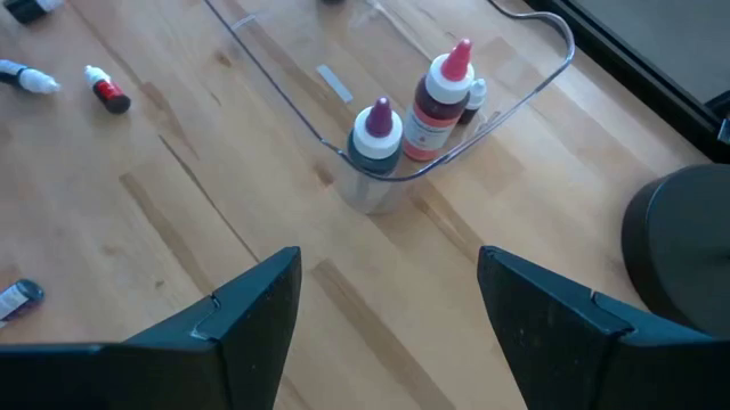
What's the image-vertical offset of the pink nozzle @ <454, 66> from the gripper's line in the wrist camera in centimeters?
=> Roughly 5.5 cm up.
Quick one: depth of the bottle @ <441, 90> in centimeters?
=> Looks like 18.3 cm.
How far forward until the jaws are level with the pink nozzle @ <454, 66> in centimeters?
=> About 9.2 cm.
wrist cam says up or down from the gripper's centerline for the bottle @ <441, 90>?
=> Camera frame says up.
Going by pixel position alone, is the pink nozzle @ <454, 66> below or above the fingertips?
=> In the photo, the pink nozzle @ <454, 66> is above the fingertips.
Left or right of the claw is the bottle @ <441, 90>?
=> I'd say right.
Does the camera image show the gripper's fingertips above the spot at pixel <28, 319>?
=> Yes.
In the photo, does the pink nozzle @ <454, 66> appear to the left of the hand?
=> no
